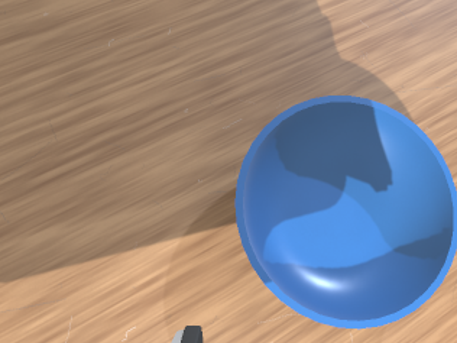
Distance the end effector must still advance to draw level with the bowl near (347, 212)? About 6.6 cm.
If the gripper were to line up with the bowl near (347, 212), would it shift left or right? Right.
